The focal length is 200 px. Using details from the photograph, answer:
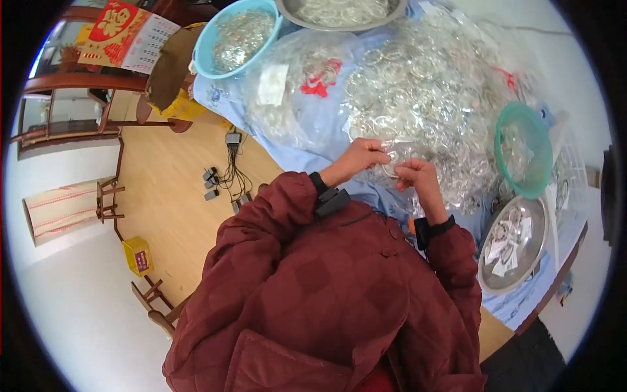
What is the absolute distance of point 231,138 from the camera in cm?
141.1

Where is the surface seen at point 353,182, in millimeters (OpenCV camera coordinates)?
(107, -32, 523)

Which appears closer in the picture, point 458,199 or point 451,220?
point 451,220

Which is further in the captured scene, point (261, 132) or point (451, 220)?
point (261, 132)

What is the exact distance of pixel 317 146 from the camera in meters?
0.506

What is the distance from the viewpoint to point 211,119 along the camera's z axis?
4.749 ft

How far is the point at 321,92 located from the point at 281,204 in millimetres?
346

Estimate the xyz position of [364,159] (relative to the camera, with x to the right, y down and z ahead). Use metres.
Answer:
(0.099, -0.066, 0.367)

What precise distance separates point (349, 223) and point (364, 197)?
7.66 inches

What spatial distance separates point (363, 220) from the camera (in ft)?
1.123

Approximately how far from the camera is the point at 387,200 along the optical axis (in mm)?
516

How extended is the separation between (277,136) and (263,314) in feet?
1.434

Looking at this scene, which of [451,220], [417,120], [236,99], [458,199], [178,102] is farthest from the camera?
[178,102]

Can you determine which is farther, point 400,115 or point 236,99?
point 236,99

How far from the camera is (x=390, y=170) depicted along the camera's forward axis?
0.394 metres

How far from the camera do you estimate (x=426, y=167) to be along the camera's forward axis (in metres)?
0.346

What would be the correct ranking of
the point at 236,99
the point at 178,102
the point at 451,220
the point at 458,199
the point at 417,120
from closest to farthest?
the point at 451,220
the point at 417,120
the point at 458,199
the point at 236,99
the point at 178,102

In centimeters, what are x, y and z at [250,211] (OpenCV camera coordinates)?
(-10.8, 3.0, 33.8)

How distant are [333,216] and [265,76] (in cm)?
44.1

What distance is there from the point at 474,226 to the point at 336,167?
476mm

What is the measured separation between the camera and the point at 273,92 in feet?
1.636

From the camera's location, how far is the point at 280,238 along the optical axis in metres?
0.345

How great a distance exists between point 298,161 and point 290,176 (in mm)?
183
